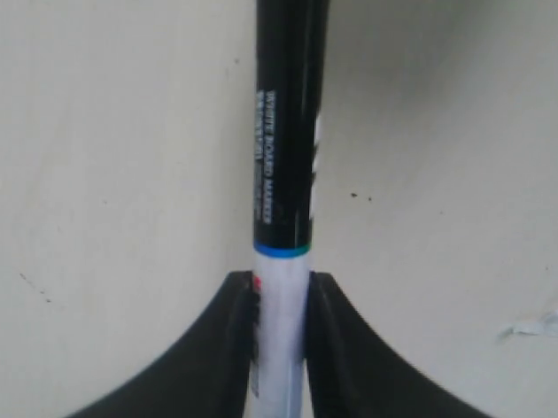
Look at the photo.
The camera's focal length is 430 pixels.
(1) How far away from the viewer does pixel (234,236) sit in cm? Tell me briefly.
Solution: 16.1 centimeters, roughly.
(2) Distance of pixel (18,284) relative to pixel (417,10) in cm? Tell me briefly.
Solution: Estimated: 17.6 centimeters.
(3) Taking pixel (426,111) as the closer one, how much farther is pixel (544,314) in cm? Tell me briefly.
Solution: Looks like 4.5 centimeters.
